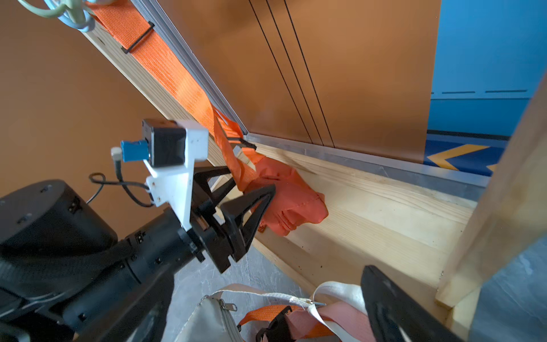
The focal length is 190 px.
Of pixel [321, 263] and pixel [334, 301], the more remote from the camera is pixel [321, 263].
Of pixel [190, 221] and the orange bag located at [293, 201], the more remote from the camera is the orange bag located at [293, 201].
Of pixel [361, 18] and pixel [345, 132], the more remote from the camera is pixel [345, 132].
